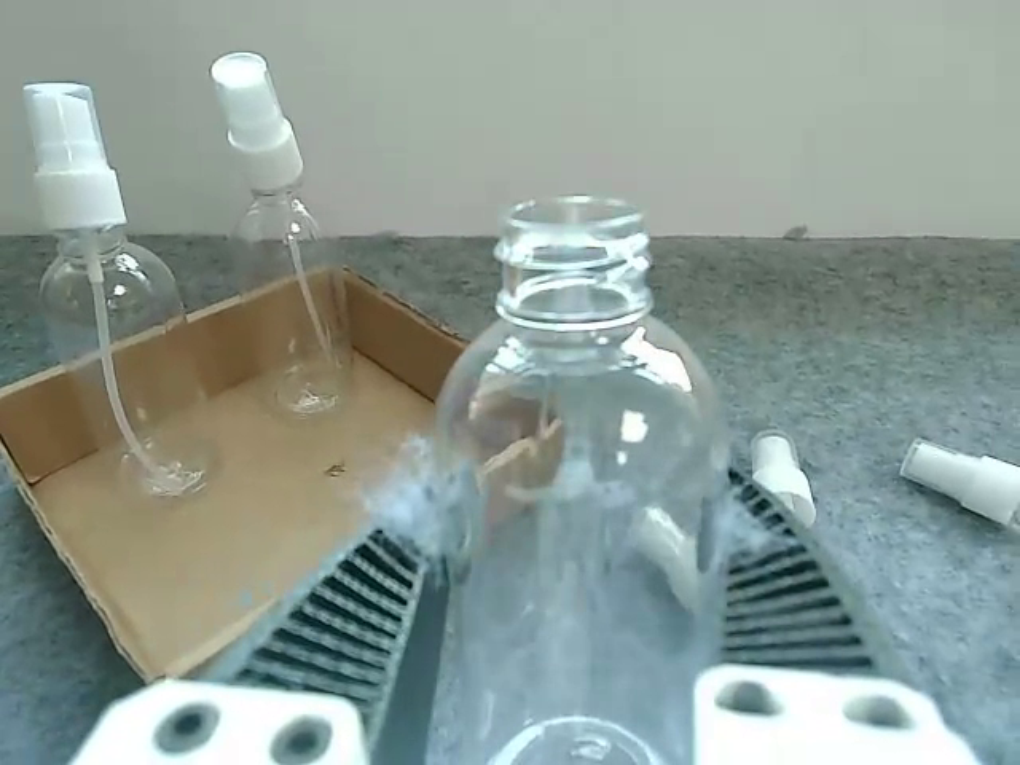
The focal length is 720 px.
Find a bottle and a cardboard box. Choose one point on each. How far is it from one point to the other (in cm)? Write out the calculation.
Bottle: pixel (107, 294), depth: about 23.2 cm
Cardboard box: pixel (179, 577), depth: about 24.9 cm
Difference in the image plane: about 9.7 cm
Depth difference = 24.9 - 23.2 = 1.7 cm
Total distance = sqrt(difference in the image plane^2 + depth difference^2) = sqrt(9.7^2 + 1.7^2) = 9.8 cm
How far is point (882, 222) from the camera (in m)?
0.47
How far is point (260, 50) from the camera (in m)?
0.39
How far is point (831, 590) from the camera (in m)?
0.09
